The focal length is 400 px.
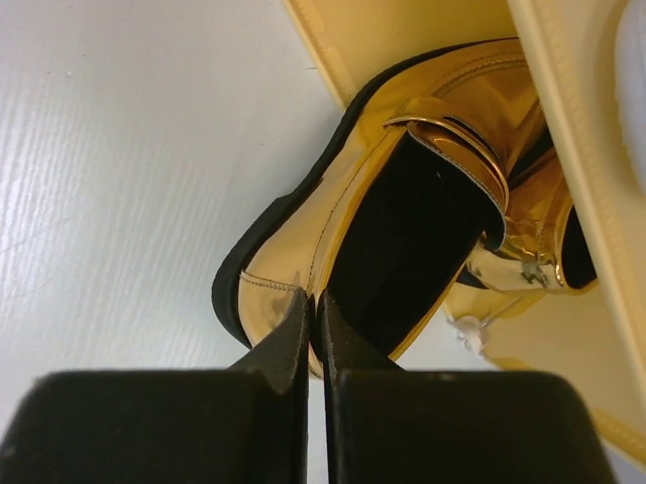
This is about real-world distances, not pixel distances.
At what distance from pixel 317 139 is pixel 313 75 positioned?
0.131 ft

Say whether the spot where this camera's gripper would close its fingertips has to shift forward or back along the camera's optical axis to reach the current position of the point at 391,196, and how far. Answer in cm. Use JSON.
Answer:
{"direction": "forward", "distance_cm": 5.3}

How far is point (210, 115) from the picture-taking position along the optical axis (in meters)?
0.235

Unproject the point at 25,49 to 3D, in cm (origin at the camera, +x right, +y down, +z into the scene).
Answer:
(-15.3, -10.0, 20.2)

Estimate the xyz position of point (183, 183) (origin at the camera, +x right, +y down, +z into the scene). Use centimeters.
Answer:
(-8.3, -3.6, 23.7)

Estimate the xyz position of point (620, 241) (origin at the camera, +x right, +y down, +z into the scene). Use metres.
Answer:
(0.102, -0.001, 0.134)

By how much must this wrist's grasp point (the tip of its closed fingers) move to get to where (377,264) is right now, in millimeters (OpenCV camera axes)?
(30, -10, 54)

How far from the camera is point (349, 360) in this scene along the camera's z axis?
8.3 centimetres

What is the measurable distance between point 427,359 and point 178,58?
0.913 feet

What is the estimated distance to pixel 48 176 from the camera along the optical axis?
21.6 centimetres

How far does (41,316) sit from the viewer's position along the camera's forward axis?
8.98 inches

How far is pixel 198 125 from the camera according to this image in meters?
0.234

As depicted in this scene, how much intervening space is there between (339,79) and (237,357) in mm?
196

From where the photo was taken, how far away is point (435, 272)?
0.677 feet

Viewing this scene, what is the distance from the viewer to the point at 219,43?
0.751 ft

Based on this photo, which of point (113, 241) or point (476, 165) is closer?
point (476, 165)

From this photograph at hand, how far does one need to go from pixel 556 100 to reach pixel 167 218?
0.676ft

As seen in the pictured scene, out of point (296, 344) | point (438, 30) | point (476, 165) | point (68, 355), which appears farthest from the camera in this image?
point (438, 30)

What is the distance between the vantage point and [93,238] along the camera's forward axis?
228mm

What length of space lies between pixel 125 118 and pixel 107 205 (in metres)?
0.051

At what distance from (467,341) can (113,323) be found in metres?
0.252

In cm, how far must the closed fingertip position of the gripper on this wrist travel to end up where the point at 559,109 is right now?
10.0

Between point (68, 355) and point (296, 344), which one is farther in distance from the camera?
point (68, 355)

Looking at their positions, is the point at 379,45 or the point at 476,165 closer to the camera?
the point at 476,165

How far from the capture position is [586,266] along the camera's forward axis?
0.210 m

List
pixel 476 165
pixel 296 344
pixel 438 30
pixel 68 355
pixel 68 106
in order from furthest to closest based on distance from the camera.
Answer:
pixel 438 30 → pixel 68 355 → pixel 68 106 → pixel 476 165 → pixel 296 344

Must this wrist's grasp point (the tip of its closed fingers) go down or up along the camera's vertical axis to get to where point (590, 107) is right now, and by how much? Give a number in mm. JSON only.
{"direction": "up", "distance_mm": 62}
